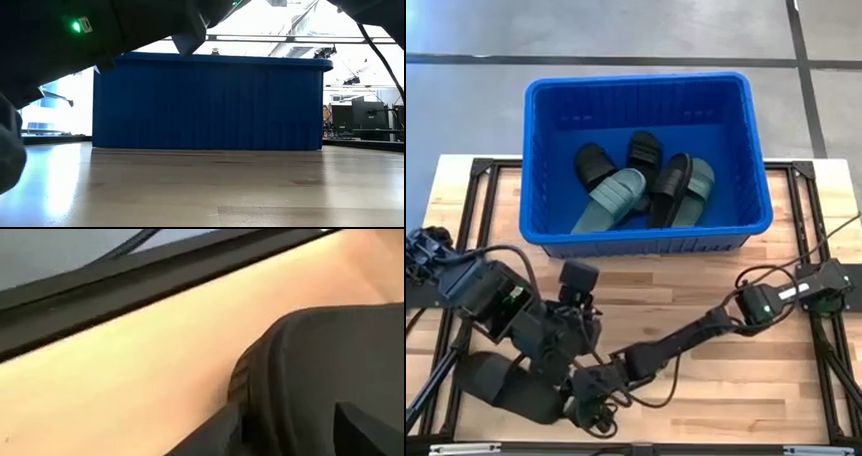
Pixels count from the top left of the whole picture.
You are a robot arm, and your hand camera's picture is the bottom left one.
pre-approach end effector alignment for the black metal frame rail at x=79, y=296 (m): left by 0.07 and up by 0.03
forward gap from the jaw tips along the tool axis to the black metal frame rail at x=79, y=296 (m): 0.04
